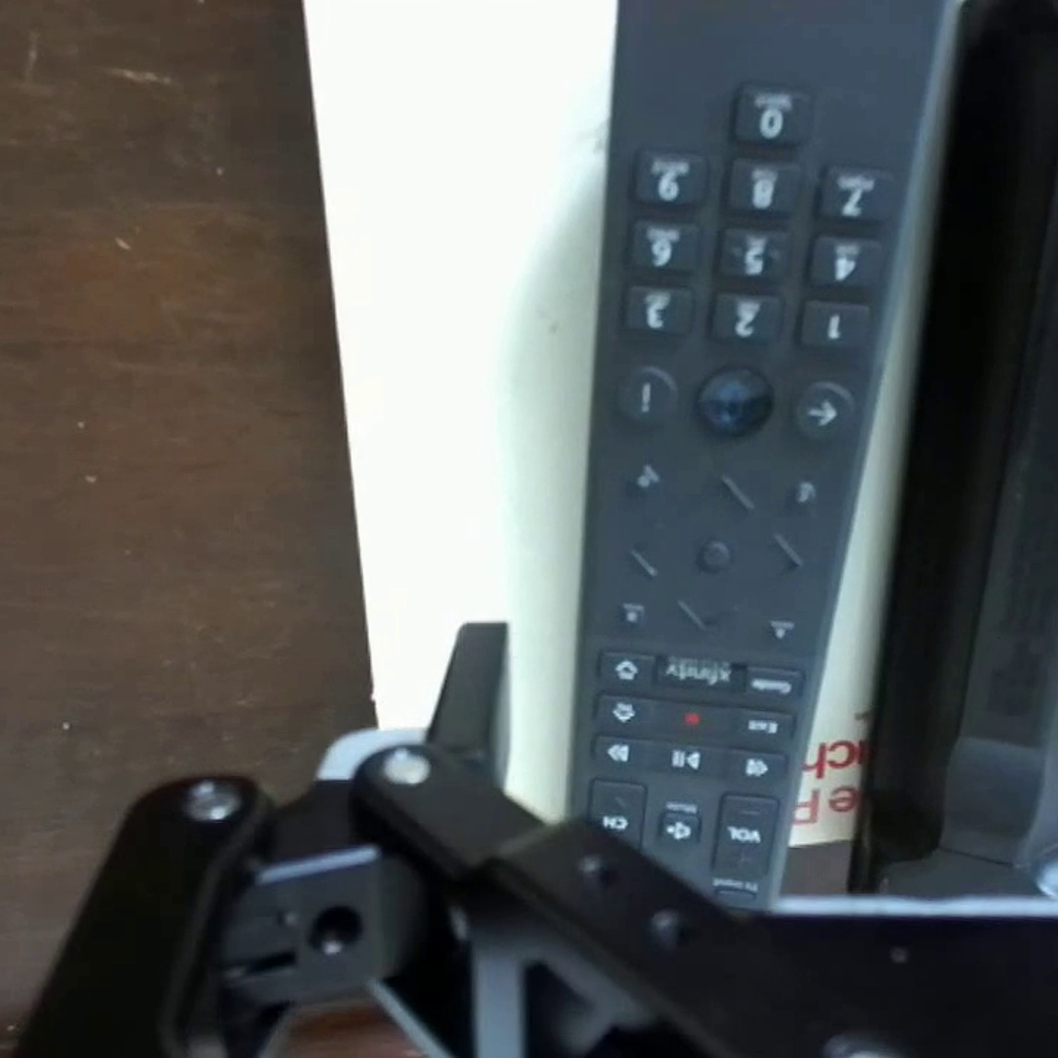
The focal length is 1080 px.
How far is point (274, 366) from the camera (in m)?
0.19
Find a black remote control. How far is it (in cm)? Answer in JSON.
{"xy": [776, 108], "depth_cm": 15.1}
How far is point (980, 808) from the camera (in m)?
0.20
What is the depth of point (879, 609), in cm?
21.0
